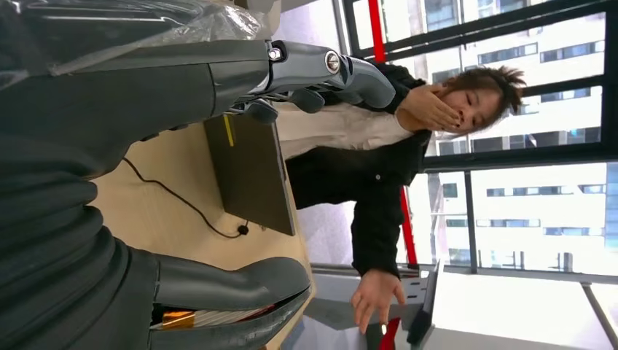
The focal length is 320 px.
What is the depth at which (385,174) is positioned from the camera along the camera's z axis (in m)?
0.941
